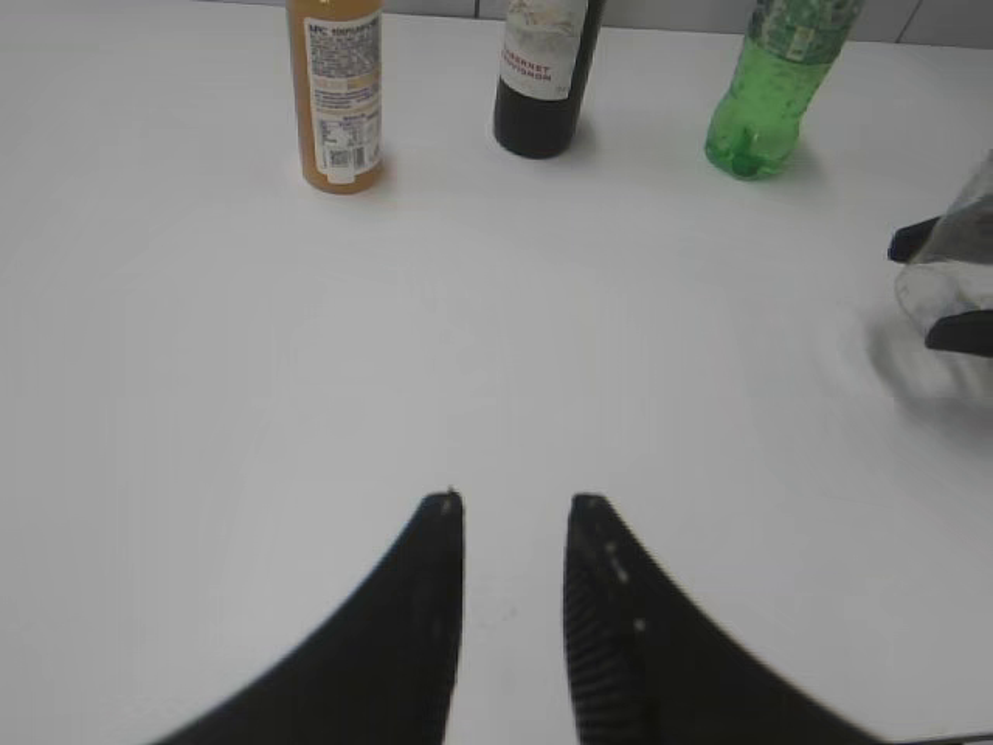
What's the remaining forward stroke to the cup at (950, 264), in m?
0.249
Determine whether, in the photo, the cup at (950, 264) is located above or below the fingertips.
above
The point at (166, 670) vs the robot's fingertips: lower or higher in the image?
lower
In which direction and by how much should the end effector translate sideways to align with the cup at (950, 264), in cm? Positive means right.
20.7
